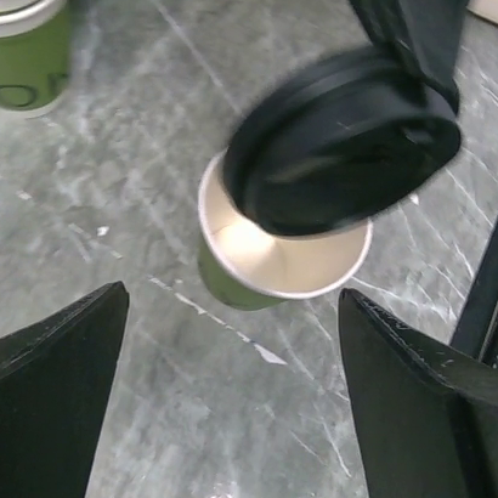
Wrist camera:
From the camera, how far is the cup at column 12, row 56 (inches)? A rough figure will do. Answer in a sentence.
In camera coordinates, the cup at column 12, row 56 has a depth of 10 inches.
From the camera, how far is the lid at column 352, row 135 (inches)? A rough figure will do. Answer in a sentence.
In camera coordinates, the lid at column 352, row 135 has a depth of 5 inches.
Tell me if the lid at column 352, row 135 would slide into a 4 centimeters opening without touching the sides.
nope
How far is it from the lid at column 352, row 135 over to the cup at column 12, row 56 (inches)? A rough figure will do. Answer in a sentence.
Going straight from the lid at column 352, row 135 to the cup at column 12, row 56 covers 9 inches.
